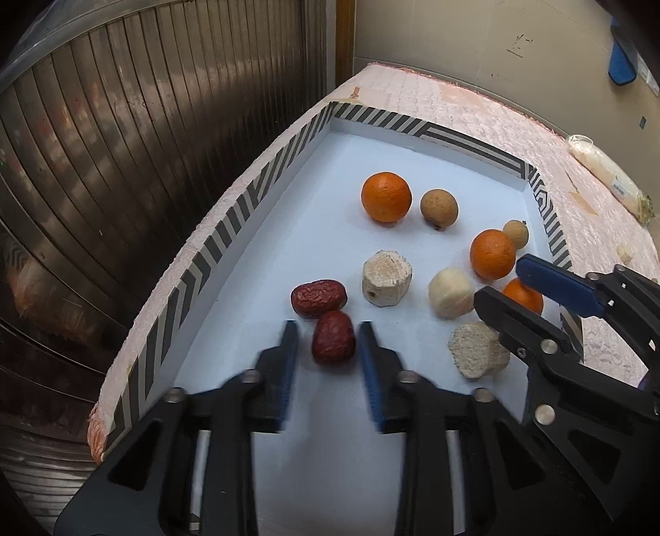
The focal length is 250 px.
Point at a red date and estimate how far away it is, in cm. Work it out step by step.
Pixel: (333, 343)
Edge pixels: (333, 310), (333, 364)
Apparent size = 364 − 310 = 54 px
Actual size ≈ 2.5 cm
Depth = focal length × actual size ÷ apparent size = 250 × 2.5 ÷ 54 = 11.6 cm
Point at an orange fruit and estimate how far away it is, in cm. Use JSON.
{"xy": [386, 192], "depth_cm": 14.6}
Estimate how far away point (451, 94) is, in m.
0.364
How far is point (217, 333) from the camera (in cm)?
12.8
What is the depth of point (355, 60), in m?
0.571
